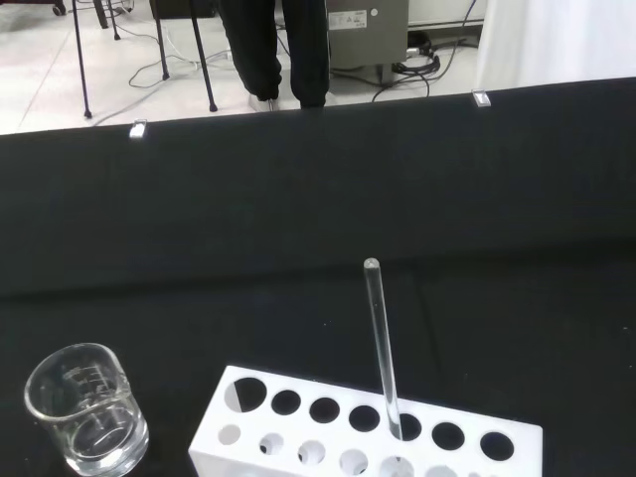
1. Could you estimate how far the rod is from the camera? Answer in a sentence. Answer "none" if you can't see it.
That's 14 inches.
2. Do you see a rack anywhere?
yes
3. Which is closer to the camera if you compare the surface at (393, 187) and the surface at (6, 115)? Answer in a sentence.
The surface at (393, 187) is the nearer one.
4. depth from camera for the surface at (590, 248)
Tell me briefly.
Close to 25 inches.
